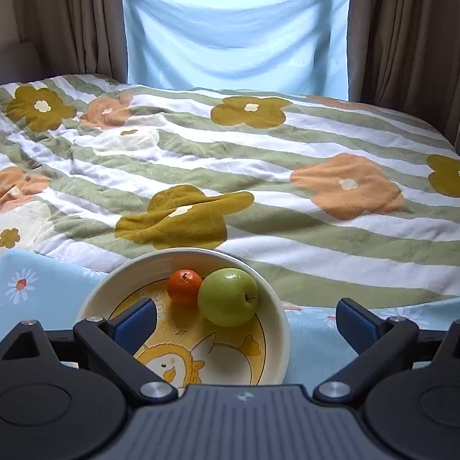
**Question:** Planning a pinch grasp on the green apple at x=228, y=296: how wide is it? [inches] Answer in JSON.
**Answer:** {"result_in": 2.1}

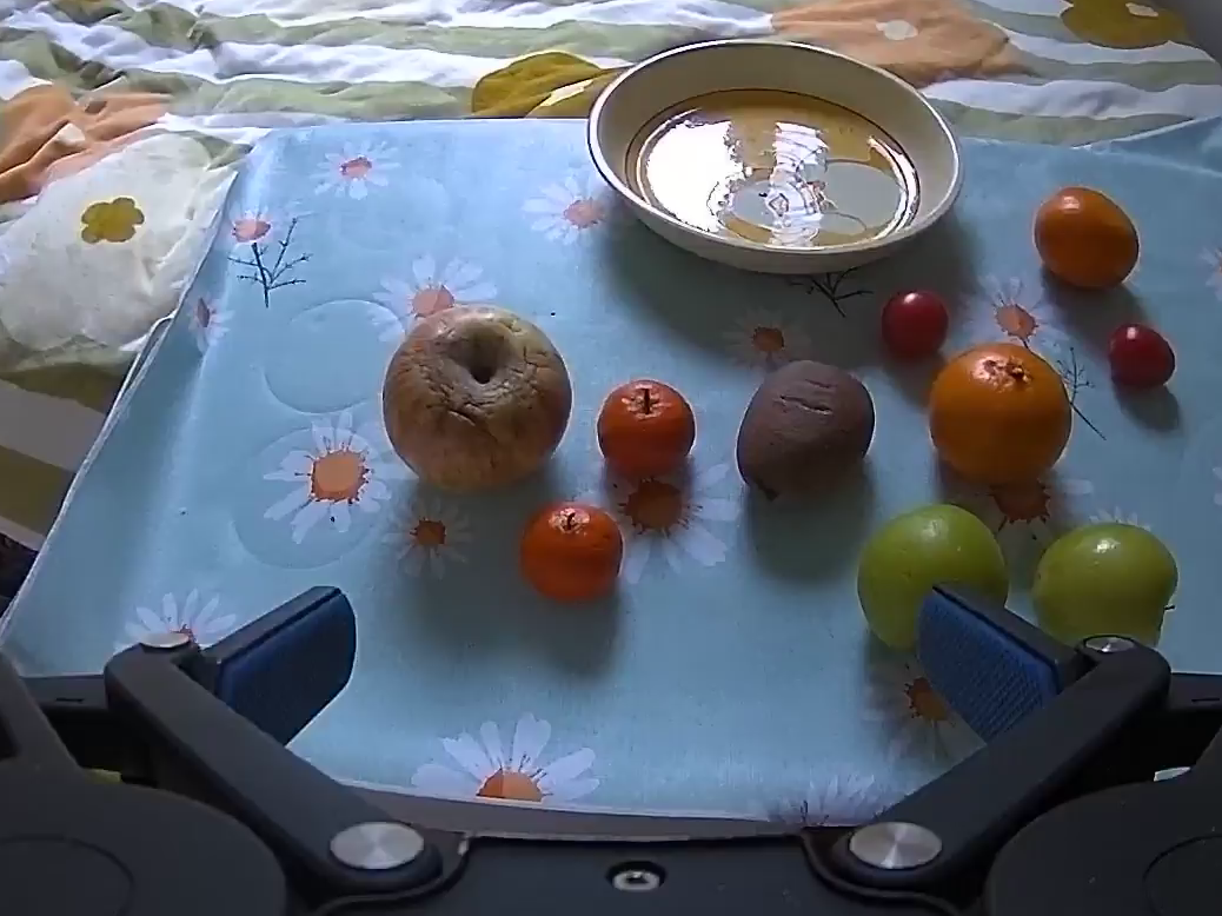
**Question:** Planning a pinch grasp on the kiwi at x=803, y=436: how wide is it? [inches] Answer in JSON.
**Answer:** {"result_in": 1.9}

